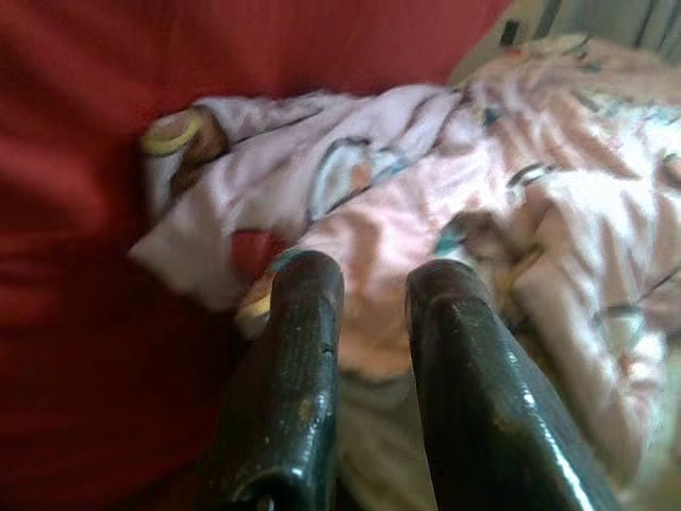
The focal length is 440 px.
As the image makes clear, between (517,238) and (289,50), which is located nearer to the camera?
(517,238)

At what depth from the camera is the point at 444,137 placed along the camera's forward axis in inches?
23.05

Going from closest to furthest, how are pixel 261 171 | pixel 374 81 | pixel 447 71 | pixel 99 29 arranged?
pixel 99 29 → pixel 261 171 → pixel 374 81 → pixel 447 71

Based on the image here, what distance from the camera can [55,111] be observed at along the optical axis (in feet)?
1.034

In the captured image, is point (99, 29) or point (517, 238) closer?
point (99, 29)

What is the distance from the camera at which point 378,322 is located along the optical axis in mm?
359

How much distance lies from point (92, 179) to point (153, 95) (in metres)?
0.092

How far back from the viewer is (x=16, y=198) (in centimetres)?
32.6

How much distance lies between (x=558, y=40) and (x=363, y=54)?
85.5 centimetres

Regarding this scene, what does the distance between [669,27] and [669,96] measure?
18.99 inches

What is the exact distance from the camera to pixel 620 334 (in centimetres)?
34.5

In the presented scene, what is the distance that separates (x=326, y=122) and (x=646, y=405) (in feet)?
1.330

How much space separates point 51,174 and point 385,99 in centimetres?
40.3

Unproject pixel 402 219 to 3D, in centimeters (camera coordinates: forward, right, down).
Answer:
(43.6, 6.1, -3.7)

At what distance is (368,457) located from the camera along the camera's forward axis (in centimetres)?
43.1

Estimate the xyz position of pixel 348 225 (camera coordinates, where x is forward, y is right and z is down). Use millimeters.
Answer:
(415, 6, -30)

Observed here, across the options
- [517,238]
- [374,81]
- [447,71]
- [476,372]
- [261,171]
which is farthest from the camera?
[447,71]

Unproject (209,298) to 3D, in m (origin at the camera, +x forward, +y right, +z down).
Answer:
(0.438, -0.137, 0.043)

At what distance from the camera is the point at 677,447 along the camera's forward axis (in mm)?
317

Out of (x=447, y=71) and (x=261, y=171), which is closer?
(x=261, y=171)

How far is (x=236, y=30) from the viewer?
39.6 centimetres

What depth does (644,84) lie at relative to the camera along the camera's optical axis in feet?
3.211

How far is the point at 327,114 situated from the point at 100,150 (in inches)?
9.80
